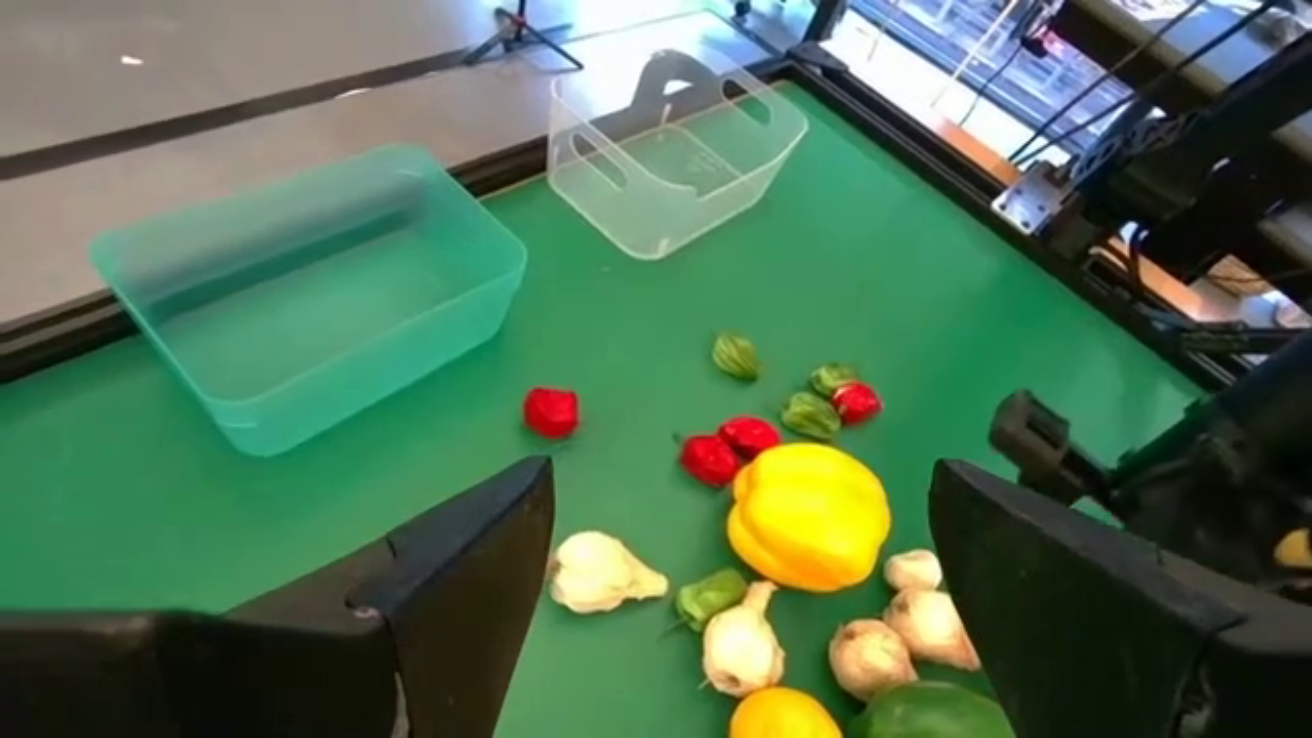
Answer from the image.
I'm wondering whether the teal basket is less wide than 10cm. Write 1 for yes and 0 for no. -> 0
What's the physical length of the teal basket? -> Around 19cm.
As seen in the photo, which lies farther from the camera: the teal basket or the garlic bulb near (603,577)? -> The teal basket.
